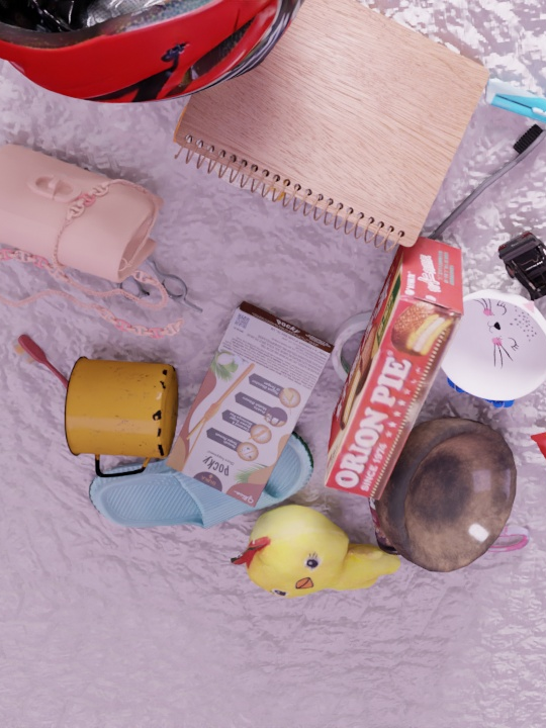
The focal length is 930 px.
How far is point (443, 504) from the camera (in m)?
0.940
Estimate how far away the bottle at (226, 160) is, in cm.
78.6
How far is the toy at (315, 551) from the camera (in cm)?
108.3
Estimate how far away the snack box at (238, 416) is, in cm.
93.4
